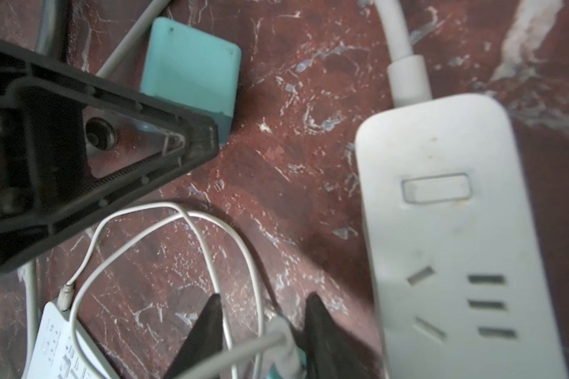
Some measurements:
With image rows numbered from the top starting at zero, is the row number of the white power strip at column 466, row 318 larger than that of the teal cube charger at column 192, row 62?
yes
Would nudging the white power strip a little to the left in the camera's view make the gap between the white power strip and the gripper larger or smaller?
smaller
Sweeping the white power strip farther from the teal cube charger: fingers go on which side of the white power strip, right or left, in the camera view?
left
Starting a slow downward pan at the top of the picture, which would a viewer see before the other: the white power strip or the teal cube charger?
the teal cube charger
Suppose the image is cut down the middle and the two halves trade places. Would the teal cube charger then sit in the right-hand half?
yes
